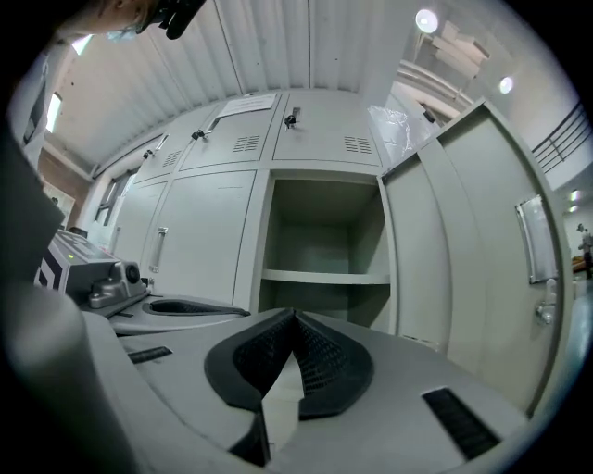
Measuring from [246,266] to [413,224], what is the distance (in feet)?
0.973

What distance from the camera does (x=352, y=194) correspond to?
0.379 metres

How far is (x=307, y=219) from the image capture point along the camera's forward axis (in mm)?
586

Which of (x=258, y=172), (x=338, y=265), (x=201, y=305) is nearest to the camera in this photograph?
(x=201, y=305)

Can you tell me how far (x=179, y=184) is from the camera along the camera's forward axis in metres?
0.296

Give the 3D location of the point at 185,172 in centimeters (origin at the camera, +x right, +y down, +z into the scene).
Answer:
(-30.8, -17.4, 30.8)

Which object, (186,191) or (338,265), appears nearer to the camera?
(186,191)

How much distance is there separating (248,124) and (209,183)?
0.776 feet

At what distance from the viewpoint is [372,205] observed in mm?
387

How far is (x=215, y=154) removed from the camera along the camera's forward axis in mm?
319

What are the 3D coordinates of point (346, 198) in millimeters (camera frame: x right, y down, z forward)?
(150, -111, 398)

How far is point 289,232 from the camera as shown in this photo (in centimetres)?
66.1

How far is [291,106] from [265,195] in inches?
14.90

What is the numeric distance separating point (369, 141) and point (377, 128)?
0.297 feet

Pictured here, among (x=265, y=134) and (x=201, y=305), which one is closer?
(x=201, y=305)

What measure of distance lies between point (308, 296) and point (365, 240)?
34.2cm

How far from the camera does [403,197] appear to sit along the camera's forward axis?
0.223 m

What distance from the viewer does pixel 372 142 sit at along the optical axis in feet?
1.006

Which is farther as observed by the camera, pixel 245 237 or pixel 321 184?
pixel 321 184

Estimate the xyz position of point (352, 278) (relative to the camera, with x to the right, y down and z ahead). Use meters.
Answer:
(0.113, 0.087, 0.267)

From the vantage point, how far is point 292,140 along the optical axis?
31.4 cm

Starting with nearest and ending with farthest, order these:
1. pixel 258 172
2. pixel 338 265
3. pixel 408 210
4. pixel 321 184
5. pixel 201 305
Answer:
pixel 201 305
pixel 408 210
pixel 258 172
pixel 321 184
pixel 338 265

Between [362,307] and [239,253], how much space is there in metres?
0.430
